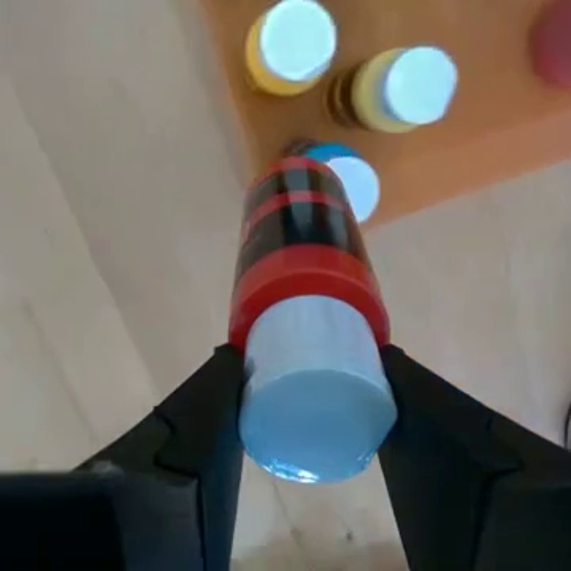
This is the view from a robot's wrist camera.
If the camera turned away from the yellow bottle at pixel (x=390, y=94) by mistake, from which edge of the view would the yellow bottle at pixel (x=390, y=94) leave, right or left?
right
If the arm must stay on the far side of the yellow bottle at pixel (x=390, y=94) from the white cap at pixel (x=300, y=29), which side of the yellow bottle at pixel (x=390, y=94) should it be on, left or right?
right
